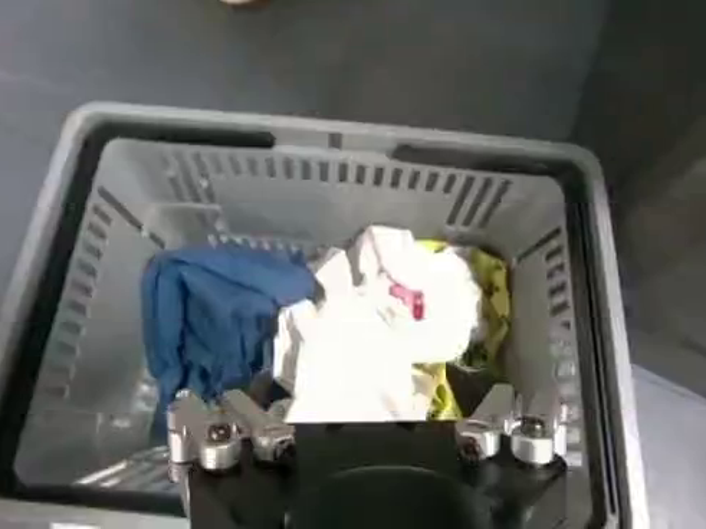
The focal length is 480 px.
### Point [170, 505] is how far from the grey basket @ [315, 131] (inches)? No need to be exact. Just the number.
12

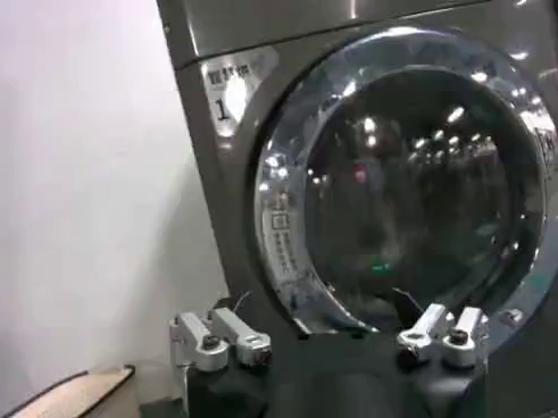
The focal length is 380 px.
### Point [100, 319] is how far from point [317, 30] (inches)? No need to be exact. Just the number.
49

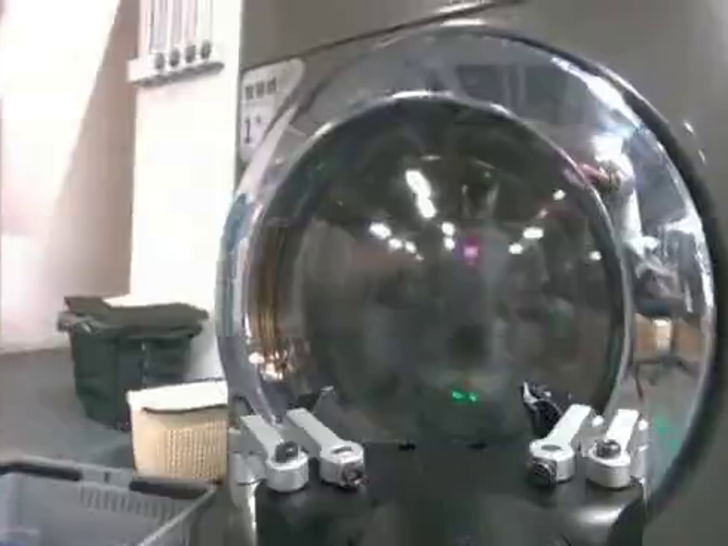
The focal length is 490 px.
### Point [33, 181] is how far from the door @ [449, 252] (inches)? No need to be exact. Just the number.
61

